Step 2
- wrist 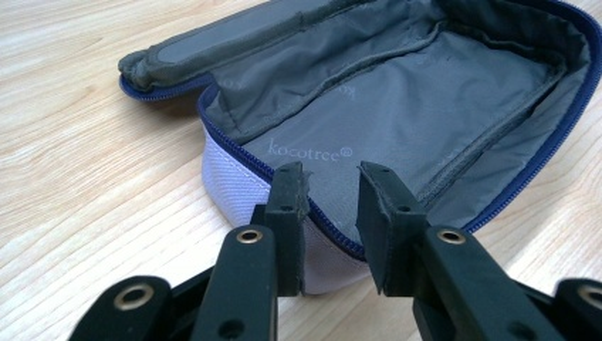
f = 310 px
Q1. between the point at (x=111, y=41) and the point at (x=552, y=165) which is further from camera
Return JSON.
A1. {"result": "point at (x=111, y=41)"}

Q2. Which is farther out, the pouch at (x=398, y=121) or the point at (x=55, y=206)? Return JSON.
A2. {"result": "pouch at (x=398, y=121)"}

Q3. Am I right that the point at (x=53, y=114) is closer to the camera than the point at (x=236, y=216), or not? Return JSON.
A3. {"result": false}

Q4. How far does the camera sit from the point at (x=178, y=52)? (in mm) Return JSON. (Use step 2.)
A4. {"result_mm": 177}

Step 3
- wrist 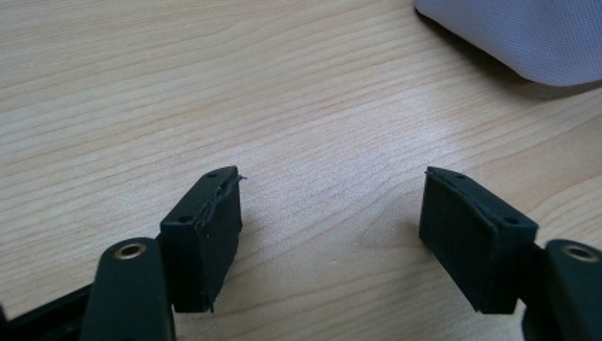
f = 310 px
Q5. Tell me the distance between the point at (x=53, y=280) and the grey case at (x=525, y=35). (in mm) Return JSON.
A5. {"result_mm": 189}

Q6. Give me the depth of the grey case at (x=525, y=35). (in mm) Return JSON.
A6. {"result_mm": 118}

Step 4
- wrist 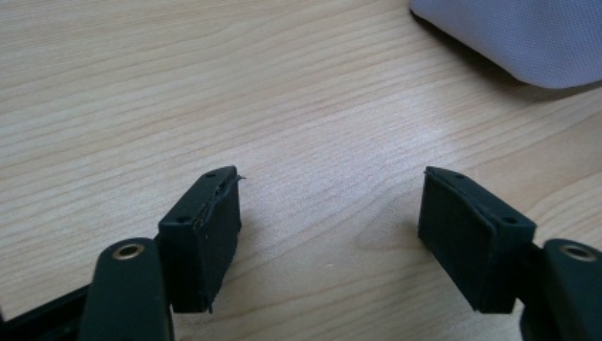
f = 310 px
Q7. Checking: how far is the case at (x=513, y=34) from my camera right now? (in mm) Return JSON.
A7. {"result_mm": 120}

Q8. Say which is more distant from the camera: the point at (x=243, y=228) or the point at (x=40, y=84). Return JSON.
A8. {"result": "point at (x=40, y=84)"}

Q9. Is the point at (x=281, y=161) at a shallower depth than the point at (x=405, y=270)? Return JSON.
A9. {"result": false}

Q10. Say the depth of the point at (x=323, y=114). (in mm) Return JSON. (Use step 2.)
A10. {"result_mm": 200}

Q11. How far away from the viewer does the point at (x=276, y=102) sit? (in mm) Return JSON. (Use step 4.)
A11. {"result_mm": 136}

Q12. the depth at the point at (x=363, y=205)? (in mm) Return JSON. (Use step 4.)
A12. {"result_mm": 111}

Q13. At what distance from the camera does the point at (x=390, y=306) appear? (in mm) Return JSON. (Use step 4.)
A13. {"result_mm": 94}

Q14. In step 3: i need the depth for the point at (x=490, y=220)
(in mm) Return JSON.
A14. {"result_mm": 65}

